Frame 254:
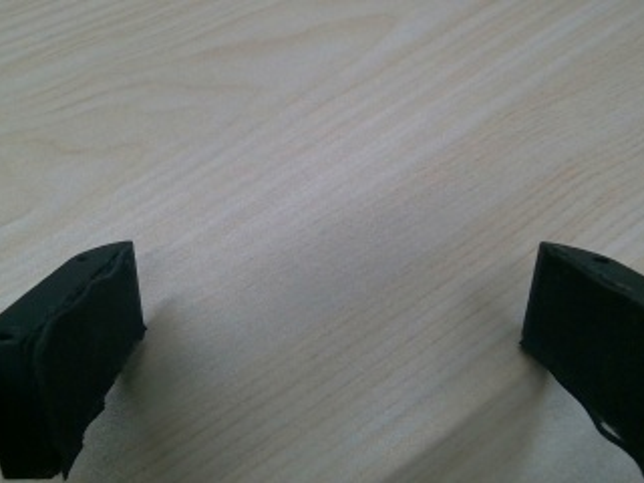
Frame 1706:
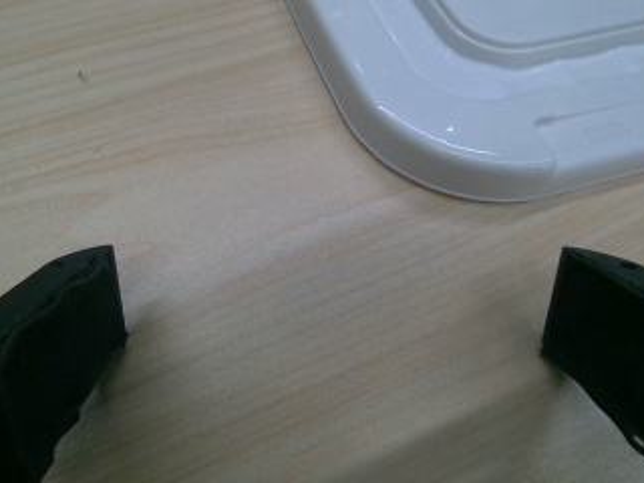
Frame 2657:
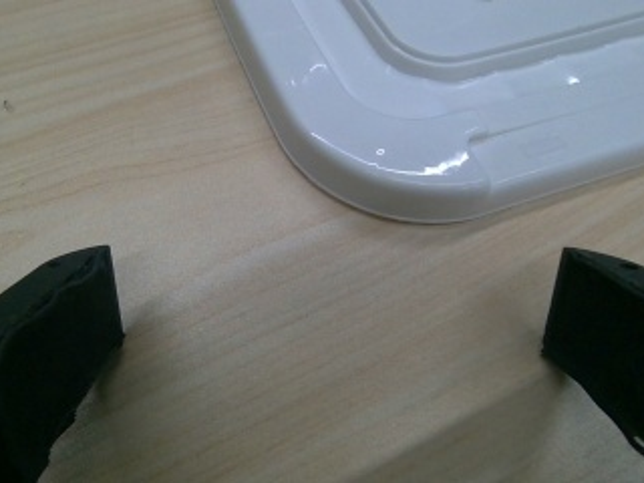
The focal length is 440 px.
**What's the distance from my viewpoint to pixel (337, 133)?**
Approx. 10.6 cm

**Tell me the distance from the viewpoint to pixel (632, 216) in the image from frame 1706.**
Approx. 11.6 cm

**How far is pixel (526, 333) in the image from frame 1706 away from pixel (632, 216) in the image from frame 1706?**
Approx. 4.6 cm

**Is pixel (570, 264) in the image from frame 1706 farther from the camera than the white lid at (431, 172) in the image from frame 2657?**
No

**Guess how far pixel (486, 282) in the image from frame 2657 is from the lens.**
Approx. 10.6 cm

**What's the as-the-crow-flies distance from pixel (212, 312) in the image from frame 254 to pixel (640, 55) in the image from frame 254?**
Approx. 15.8 cm

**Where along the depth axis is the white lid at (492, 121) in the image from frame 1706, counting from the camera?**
Approx. 11.1 cm

